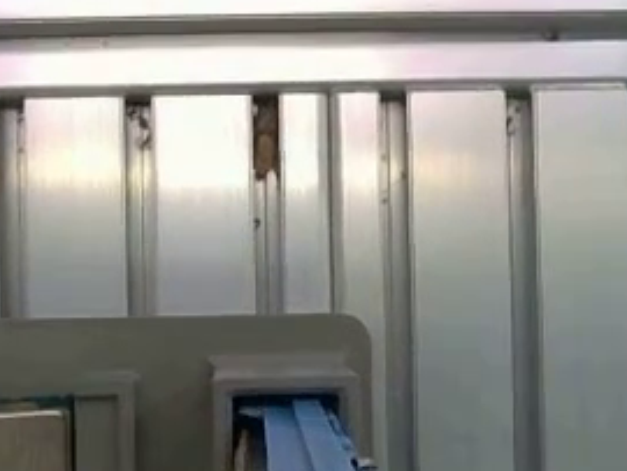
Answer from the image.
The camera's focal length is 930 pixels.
Please compute the straight-line distance between the surface at [107, 393] and the surface at [293, 82].
Options: 8.7 in | 17.3 in | 4.4 in
Answer: 4.4 in
Say the depth of the surface at [293, 82].
Options: 7.5 in | 5.0 in | 3.3 in | 11.5 in
Answer: 11.5 in
How far is the surface at [110, 316] from where the picture was taken?
Options: 3.8 in | 10.8 in | 2.3 in | 6.4 in
Answer: 10.8 in
What's the distance from my viewpoint to the surface at [361, 198]?
Options: 23.6 in | 11.5 in
Answer: 11.5 in
How far is the surface at [279, 12] from the surface at [110, 316]?
Options: 4.3 in | 2.3 in | 1.2 in
Answer: 4.3 in
Calculate the distance from the surface at [277, 24] to the surface at [361, 198].
Options: 2.4 in | 0.6 in | 1.2 in | 0.3 in
Answer: 2.4 in
Let me know the depth of the surface at [277, 24].
Options: 11.5 in | 6.3 in | 3.5 in
Answer: 11.5 in
